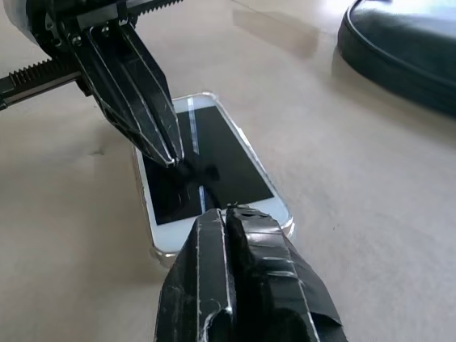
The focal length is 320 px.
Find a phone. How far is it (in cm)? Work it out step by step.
Position in the image: (221, 173)
Edges: (139, 189), (259, 162)
Apparent size = √((259 − 139)² + (189 − 162)²) = 123 px
Physical size ≈ 6.1 cm
Distance from the camera = focal length × physical size ÷ apparent size = 320 × 6.1 ÷ 123 = 15.9 cm
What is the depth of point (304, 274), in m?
0.07
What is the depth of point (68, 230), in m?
0.15
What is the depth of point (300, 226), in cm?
14.0
